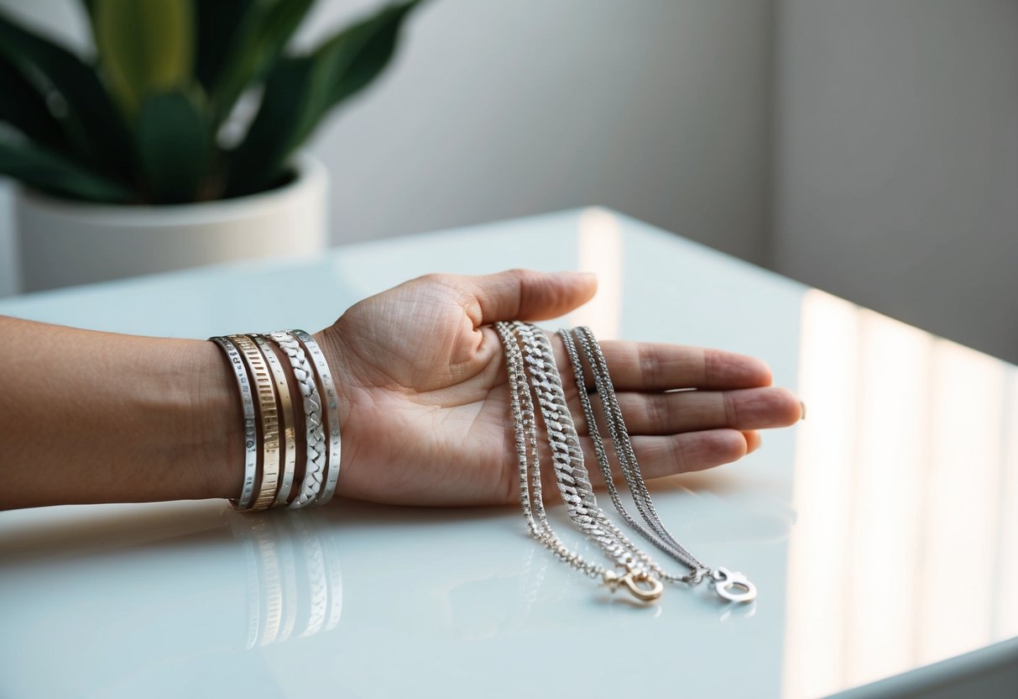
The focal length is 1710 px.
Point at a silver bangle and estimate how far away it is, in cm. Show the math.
Position in the image: (247, 423)
Edge pixels: (229, 341), (249, 507)
Size in the image = √((249 − 229)² + (507 − 341)²) = 167 px
Real size ≈ 6.1 cm
Distance from the camera = focal length × real size ÷ size in the image = 1710 × 6.1 ÷ 167 = 62.5 cm
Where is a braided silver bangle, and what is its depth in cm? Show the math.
Position in the image: (310, 417)
Edge pixels: (292, 335), (315, 496)
Size in the image = √((315 − 292)² + (496 − 335)²) = 163 px
Real size ≈ 6.0 cm
Distance from the camera = focal length × real size ÷ size in the image = 1710 × 6.0 ÷ 163 = 62.9 cm
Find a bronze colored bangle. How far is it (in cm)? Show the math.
Position in the image: (263, 419)
Edge pixels: (245, 335), (272, 502)
Size in the image = √((272 − 245)² + (502 − 335)²) = 169 px
Real size ≈ 6.2 cm
Distance from the camera = focal length × real size ÷ size in the image = 1710 × 6.2 ÷ 169 = 62.7 cm
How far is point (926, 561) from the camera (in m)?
0.602
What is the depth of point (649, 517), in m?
0.633
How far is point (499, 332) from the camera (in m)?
0.701
